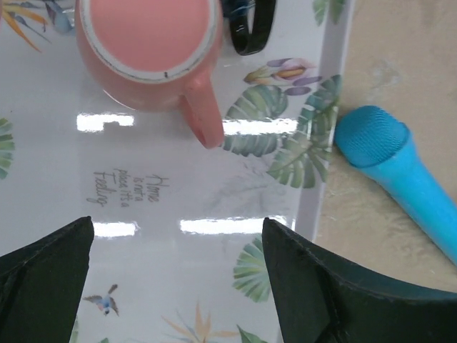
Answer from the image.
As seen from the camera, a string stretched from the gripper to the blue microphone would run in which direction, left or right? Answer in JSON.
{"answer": "right"}
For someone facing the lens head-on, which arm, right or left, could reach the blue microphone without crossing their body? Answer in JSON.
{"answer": "left"}
